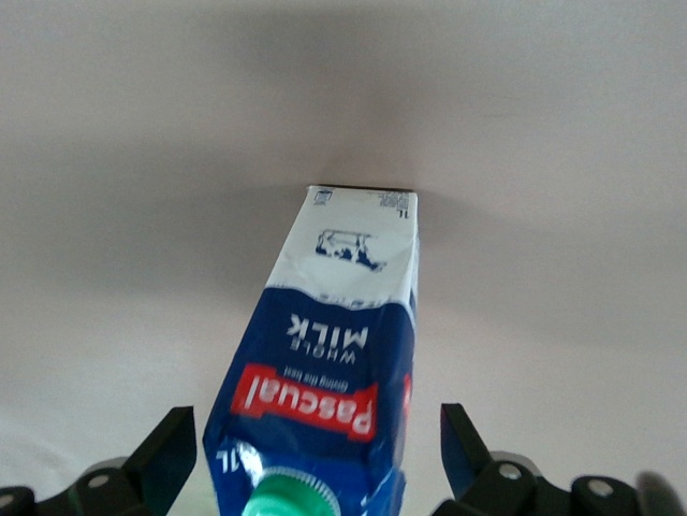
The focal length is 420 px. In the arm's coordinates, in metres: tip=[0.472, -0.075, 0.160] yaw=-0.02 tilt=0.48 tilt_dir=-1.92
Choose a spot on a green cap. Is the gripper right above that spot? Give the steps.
Green cap: pixel (280, 495)
Spot straight below the gripper: (318, 411)
Error right in the picture ≈ -0.008 m
Error up in the picture ≈ -0.008 m
Picture right, in the arm's axes = (cos(yaw), sin(yaw)) = (cos(-0.02), sin(-0.02)) = (1.000, -0.020)
Picture up, in the arm's axes = (-sin(yaw), cos(yaw)) = (0.020, 1.000)
Move = error right * picture right + error up * picture up = -0.008 * (1.000, -0.020) + (-0.008) * (0.020, 1.000) = (-0.008, -0.008) m
New position = tip + move = (0.472, -0.075) + (-0.008, -0.008) = (0.464, -0.083) m
Distance to move = sqrt((-0.008)^2 + (-0.008)^2) = 0.011 m
Lined up (within 0.02 m)? 0.011 < 0.02, so yes
